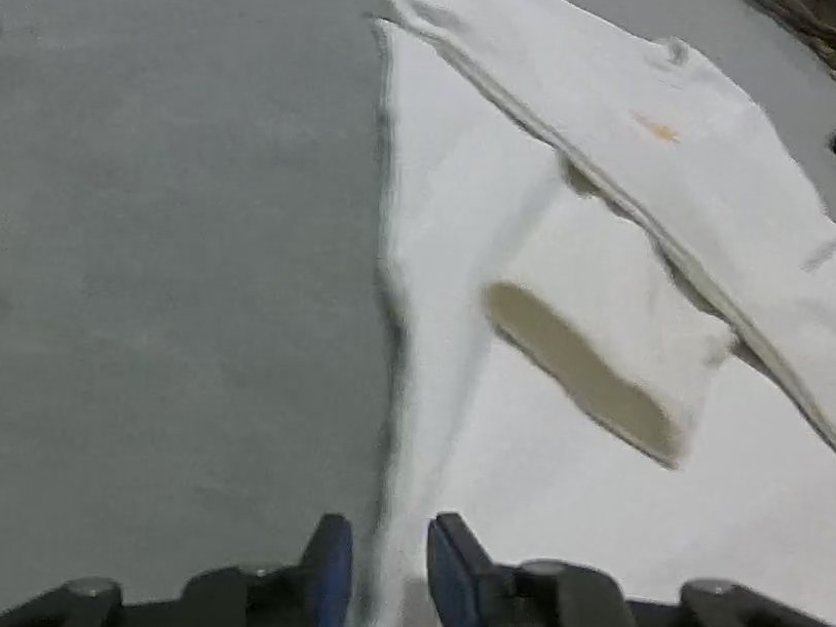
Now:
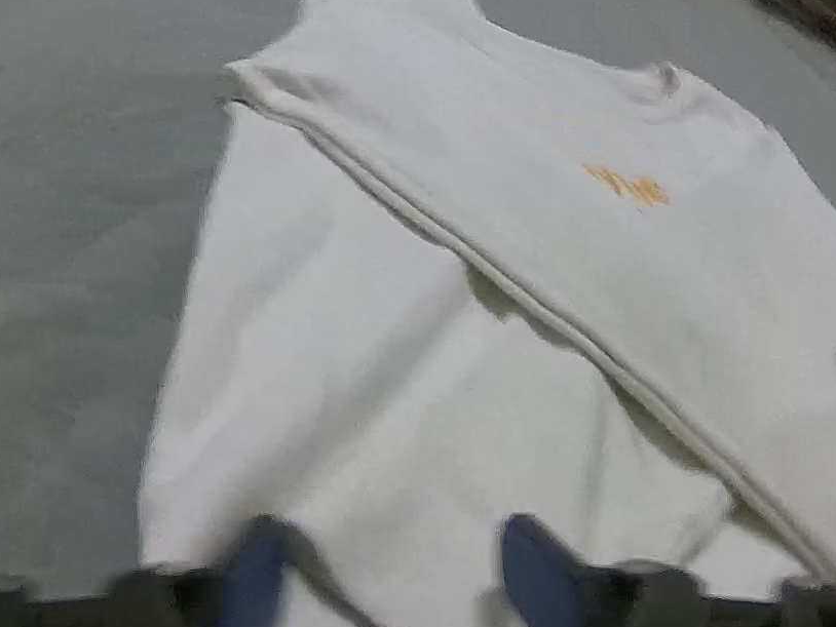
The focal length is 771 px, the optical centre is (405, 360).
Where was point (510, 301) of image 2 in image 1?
[591, 184]
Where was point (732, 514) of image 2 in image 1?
[735, 348]
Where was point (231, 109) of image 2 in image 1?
[380, 23]
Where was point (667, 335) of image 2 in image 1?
[690, 227]
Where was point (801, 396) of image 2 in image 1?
[778, 287]
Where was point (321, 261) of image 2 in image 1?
[473, 137]
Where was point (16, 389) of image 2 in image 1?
[287, 185]
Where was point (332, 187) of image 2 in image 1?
[469, 90]
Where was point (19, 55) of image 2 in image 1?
out of view
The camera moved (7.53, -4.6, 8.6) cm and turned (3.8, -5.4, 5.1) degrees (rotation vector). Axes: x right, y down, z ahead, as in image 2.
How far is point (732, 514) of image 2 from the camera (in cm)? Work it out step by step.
In image 1: (735, 348)
Lens distortion: too large to triangulate
Estimated depth: about 22.0 cm
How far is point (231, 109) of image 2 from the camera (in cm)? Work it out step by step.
In image 1: (380, 23)
Lens distortion: too large to triangulate
Estimated depth: about 27.6 cm
